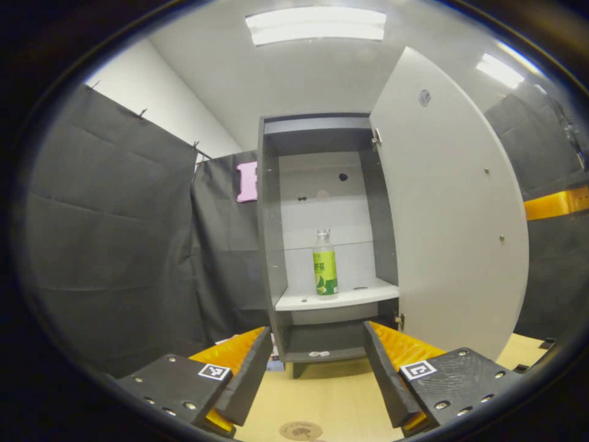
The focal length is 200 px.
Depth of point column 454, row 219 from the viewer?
235 millimeters

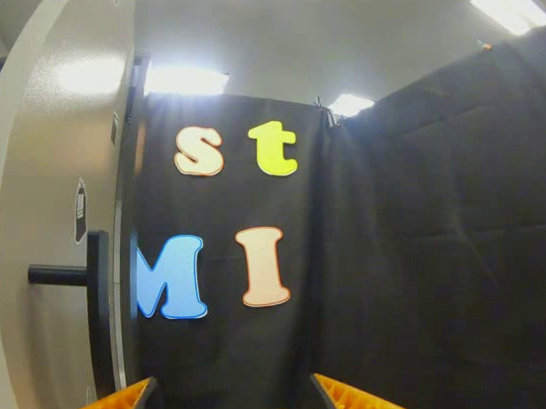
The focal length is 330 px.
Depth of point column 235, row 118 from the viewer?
1184 millimeters

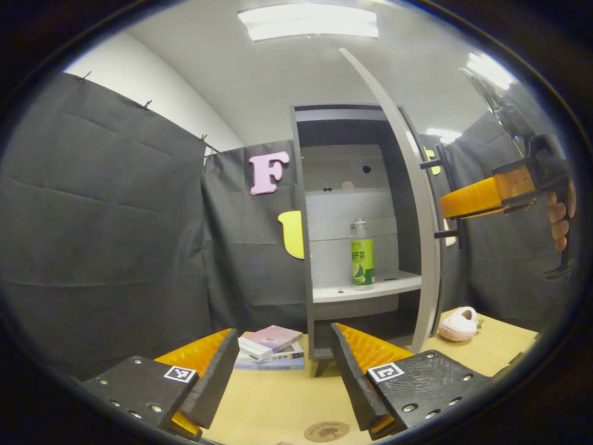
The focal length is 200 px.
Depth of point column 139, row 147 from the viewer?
732 millimeters

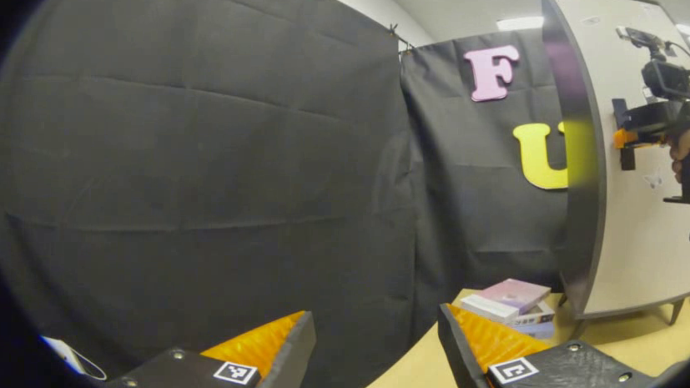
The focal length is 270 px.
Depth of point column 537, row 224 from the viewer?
850 millimeters

